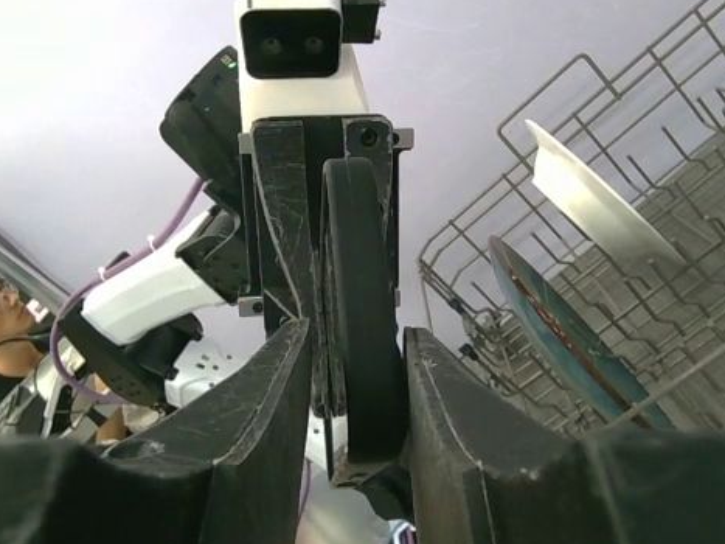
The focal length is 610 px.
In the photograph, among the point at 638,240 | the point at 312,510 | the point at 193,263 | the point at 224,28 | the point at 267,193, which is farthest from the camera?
the point at 312,510

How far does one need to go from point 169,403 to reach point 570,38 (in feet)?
2.064

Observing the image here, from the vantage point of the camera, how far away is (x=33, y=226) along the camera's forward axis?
2.607 ft

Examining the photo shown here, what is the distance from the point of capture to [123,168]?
0.773 meters

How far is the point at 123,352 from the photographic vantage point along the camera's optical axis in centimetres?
56.2

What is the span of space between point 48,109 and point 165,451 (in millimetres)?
793

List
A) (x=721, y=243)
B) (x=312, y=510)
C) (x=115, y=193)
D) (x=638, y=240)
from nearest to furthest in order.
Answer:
(x=638, y=240) → (x=721, y=243) → (x=115, y=193) → (x=312, y=510)

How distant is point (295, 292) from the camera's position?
0.239m

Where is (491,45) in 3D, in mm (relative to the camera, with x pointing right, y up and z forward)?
(159, 279, 743)

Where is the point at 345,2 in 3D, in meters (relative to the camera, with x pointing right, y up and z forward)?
(-0.007, 0.112, 0.251)

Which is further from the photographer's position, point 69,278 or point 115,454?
point 69,278

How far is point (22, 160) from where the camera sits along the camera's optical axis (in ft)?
2.500

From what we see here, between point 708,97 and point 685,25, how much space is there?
0.306ft

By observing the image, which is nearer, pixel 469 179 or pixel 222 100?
pixel 222 100

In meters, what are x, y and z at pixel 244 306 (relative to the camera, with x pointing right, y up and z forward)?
(-0.058, -0.017, 0.300)

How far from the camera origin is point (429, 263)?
0.804m

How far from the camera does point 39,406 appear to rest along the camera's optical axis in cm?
75.7

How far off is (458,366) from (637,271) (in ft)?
1.949

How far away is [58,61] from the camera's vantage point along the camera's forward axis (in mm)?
721

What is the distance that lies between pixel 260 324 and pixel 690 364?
54.0 centimetres

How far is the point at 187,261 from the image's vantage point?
0.440 meters

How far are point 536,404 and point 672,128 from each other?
16.95 inches

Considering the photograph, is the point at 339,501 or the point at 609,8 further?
the point at 339,501
